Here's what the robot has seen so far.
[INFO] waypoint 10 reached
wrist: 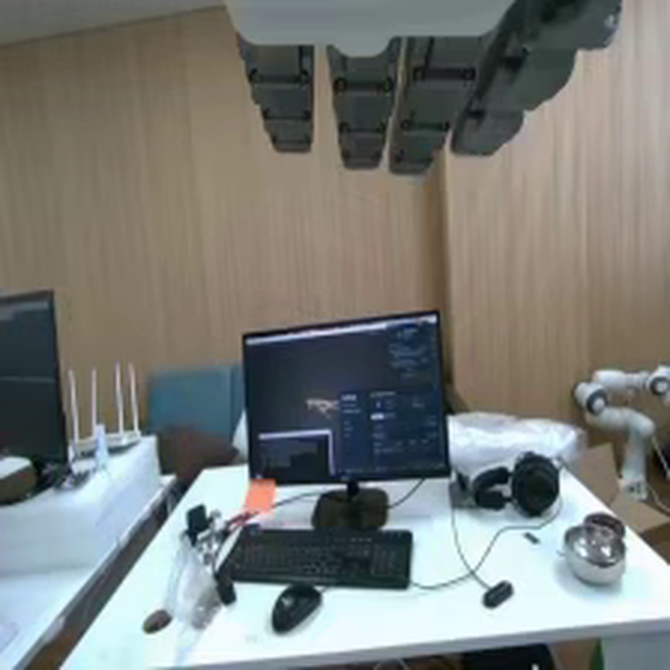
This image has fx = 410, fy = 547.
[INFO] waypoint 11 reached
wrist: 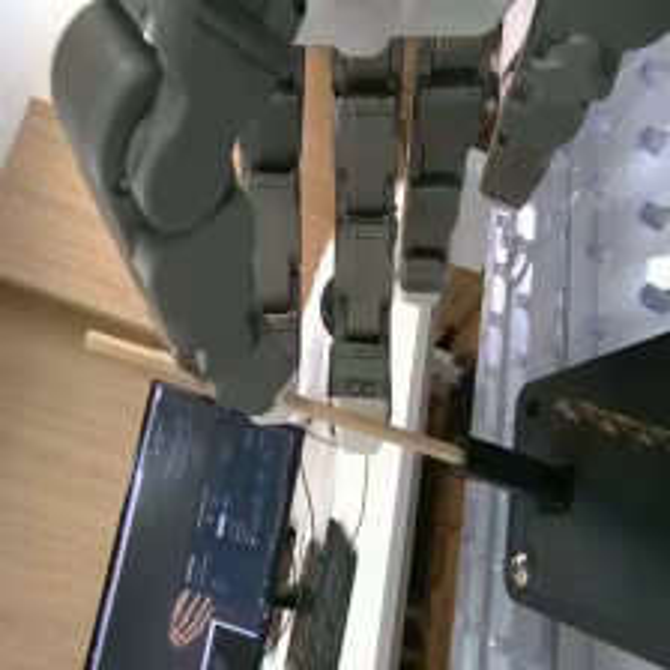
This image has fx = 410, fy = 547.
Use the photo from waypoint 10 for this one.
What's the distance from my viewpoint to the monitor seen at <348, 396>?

Looks like 3.7 feet.

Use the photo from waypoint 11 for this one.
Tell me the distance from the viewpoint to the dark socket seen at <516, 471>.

It's roughly 0.5 feet from the lens.

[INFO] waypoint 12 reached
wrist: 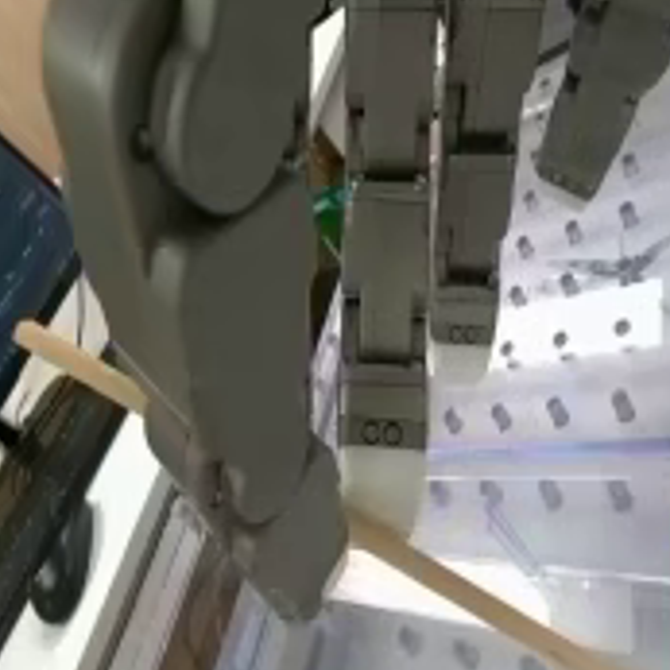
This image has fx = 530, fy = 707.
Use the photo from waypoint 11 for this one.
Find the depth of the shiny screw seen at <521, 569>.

It's 0.6 feet away.

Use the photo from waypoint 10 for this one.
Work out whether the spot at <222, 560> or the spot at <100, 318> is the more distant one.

The spot at <100, 318>, I'd say.

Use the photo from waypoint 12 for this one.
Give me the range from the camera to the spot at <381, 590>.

Estimated at 0.7 feet.

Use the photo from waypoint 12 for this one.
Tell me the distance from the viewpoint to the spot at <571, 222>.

0.8 feet from the camera.

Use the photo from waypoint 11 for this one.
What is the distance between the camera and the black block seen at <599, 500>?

It's roughly 0.5 feet from the lens.

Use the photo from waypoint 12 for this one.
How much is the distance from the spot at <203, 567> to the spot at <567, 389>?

My estimate is 0.5 feet.

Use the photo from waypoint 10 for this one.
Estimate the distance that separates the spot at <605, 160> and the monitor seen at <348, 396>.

approx 8.0 feet

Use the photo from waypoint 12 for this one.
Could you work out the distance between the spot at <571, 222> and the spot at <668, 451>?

That's roughly 0.5 feet.

